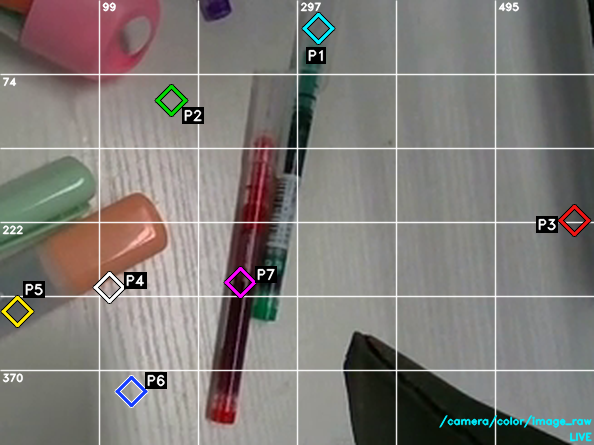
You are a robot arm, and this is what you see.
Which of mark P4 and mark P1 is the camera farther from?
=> mark P1
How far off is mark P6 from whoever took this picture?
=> ~260 millimeters
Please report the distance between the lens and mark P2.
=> ~280 millimeters
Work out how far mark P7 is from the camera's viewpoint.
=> ~275 millimeters
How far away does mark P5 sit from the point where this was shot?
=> ~236 millimeters
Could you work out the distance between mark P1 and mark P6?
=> ~166 millimeters
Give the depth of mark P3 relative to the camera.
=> ~351 millimeters
